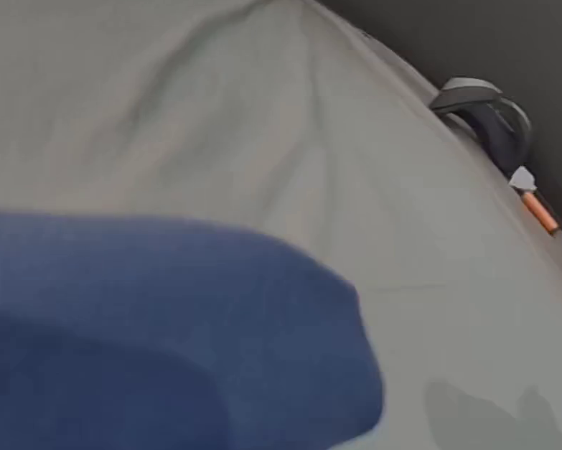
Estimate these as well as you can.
How much greater is the camera distance to the point at [531, 115] than to the point at [509, 251], in centimetres? Number only. 26.4
I'd like to know which is nearer the camera: the point at [335, 50] or the point at [362, 199]. point at [362, 199]
Is the point at [342, 257] further back in the scene than the point at [293, 27]? Nope.
camera to the point at [469, 420] distance pls
[centimetres] Number only. 16.3
How far is the point at [362, 199] located from the point at [293, 27], in centimetres? Number only. 39.0
